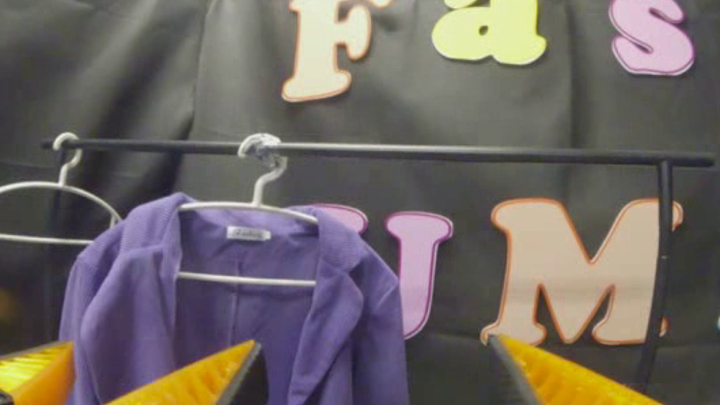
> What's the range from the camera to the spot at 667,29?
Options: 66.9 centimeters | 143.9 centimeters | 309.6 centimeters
66.9 centimeters
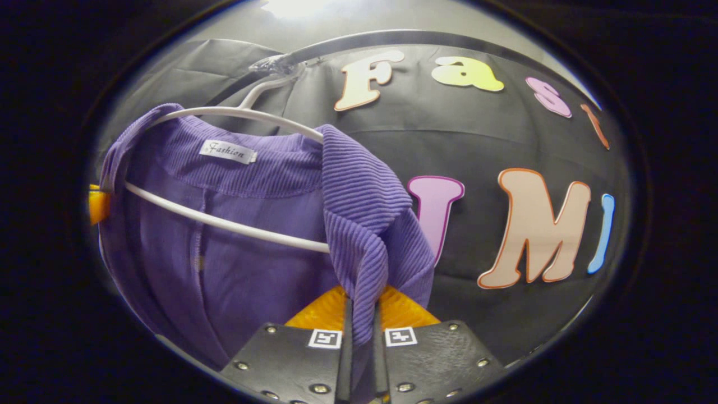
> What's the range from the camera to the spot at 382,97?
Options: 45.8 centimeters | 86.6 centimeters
45.8 centimeters
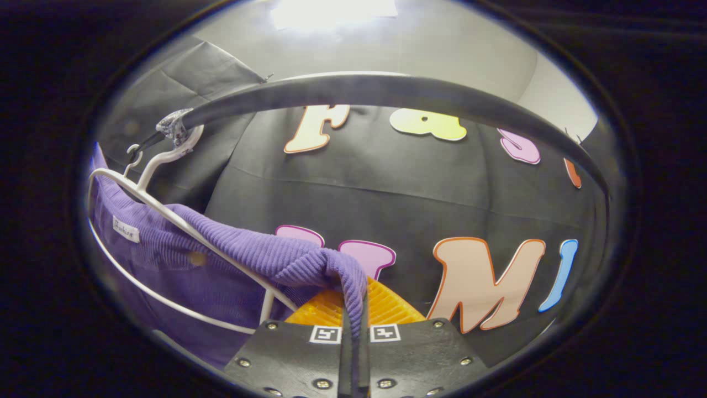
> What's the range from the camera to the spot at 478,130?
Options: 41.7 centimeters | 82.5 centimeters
41.7 centimeters
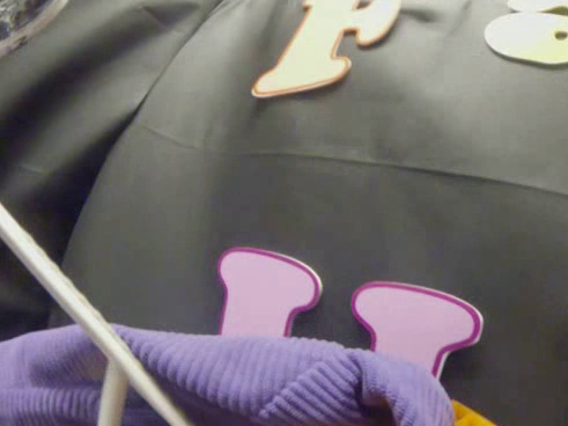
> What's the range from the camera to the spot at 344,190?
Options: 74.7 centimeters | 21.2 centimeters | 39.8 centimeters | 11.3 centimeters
39.8 centimeters
